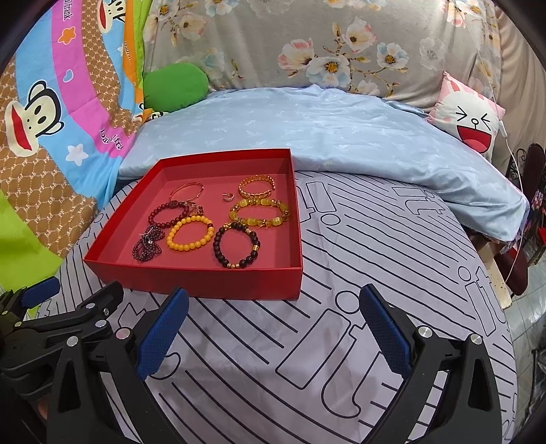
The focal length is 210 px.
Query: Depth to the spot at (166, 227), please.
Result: 26.9 cm
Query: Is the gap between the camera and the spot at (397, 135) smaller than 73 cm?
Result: yes
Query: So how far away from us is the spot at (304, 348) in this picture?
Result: 15.6 cm
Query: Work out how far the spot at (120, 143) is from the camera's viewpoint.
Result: 43.4 cm
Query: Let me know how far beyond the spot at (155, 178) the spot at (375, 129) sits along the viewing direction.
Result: 15.9 cm
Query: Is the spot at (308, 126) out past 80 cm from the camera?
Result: no
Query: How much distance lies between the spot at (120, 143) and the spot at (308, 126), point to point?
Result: 50.8 cm
